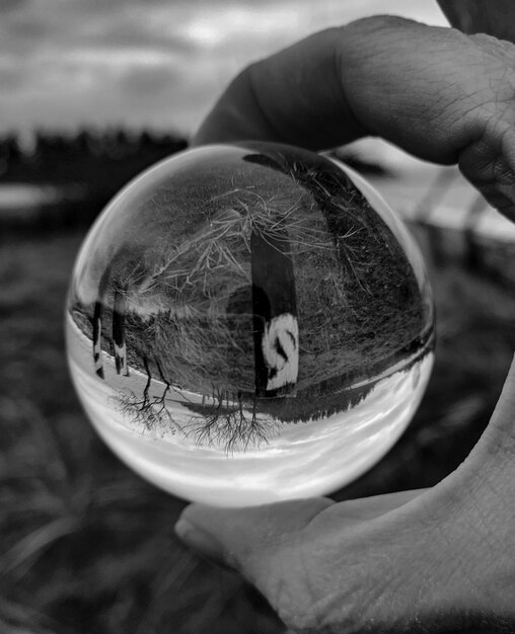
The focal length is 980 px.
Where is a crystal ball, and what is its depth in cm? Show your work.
Location: (248, 324)
Edges: (69, 291), (431, 358)
Apparent span = √((431 − 69)² + (358 − 291)²) = 368 px
True span ≈ 8.0 cm
Distance from the camera = focal length × true span ÷ apparent span = 980 × 8.0 ÷ 368 = 21.3 cm
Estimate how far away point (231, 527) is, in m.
0.25
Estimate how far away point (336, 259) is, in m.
0.21
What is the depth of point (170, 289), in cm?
20.8
